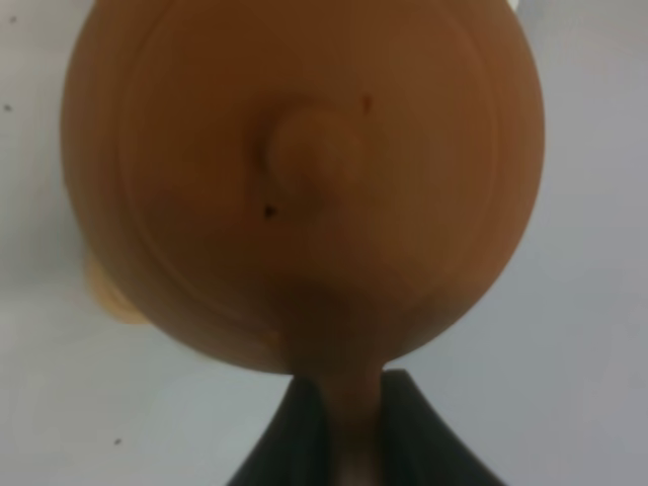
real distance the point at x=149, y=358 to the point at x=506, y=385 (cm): 26.1
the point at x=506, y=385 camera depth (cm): 41.6
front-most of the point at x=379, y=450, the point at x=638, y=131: point at x=379, y=450
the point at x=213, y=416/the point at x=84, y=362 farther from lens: point at x=213, y=416
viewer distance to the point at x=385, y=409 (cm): 10.1
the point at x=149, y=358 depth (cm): 25.0
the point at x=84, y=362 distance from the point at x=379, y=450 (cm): 15.2
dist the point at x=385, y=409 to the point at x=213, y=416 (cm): 23.0
